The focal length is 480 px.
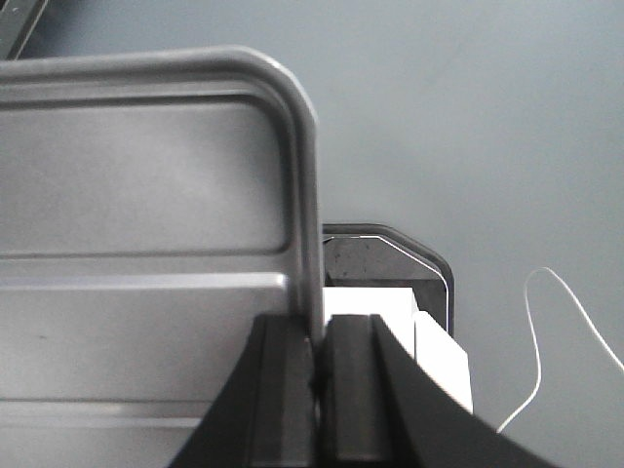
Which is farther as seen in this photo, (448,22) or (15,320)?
(448,22)

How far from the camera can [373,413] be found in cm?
8.3

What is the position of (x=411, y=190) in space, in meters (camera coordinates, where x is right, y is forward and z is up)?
(0.190, 0.921, 0.053)

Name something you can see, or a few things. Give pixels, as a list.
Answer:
- thin white cable (586, 317)

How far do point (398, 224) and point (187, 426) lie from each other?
0.901 metres

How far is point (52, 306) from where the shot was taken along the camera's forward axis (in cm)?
11.5

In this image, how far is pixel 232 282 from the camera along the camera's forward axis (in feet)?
0.384

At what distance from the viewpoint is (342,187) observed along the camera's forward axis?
3.988 feet

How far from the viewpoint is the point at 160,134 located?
10.6 cm

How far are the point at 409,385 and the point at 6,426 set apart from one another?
0.368 feet

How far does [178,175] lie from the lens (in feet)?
0.357

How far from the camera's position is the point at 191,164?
107mm

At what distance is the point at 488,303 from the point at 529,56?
476 millimetres

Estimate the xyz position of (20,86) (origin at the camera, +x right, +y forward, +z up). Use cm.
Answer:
(-6.1, 10.2, 2.8)

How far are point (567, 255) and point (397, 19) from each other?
554mm

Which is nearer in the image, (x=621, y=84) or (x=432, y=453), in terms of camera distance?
(x=432, y=453)

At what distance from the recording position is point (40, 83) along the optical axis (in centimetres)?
10.1

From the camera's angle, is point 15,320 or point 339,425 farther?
point 15,320
